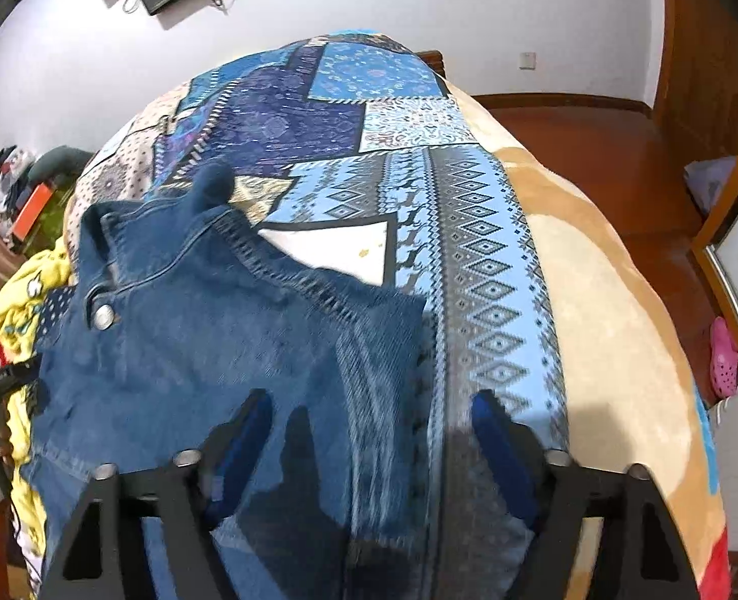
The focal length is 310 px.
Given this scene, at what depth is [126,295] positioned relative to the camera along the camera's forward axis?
0.179 m

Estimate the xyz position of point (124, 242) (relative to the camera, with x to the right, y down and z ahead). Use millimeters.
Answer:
(-198, -50, 194)

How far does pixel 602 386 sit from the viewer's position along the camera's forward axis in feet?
0.368

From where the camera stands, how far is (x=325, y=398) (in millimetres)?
131

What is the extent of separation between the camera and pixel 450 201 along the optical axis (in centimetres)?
19.2

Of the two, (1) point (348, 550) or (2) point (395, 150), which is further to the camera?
(2) point (395, 150)

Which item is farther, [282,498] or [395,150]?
[395,150]

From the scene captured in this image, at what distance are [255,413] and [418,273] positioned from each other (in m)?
0.112

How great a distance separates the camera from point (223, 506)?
0.060 metres

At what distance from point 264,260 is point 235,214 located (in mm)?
39

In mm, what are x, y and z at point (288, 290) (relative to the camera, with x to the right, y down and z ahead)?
(-45, -5, 172)

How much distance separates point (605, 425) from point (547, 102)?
5.658 feet

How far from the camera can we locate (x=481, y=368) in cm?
13.3

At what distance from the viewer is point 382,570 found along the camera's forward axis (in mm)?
90

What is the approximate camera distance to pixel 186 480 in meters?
0.060

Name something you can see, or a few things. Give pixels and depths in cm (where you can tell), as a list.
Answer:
- blue patchwork bedspread (405, 208): 20.0 cm
- beige blanket (607, 310): 13.2 cm
- pink shoe (724, 355)

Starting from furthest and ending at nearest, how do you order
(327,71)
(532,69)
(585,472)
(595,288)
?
(532,69)
(327,71)
(595,288)
(585,472)

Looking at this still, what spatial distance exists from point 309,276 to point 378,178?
0.337 feet
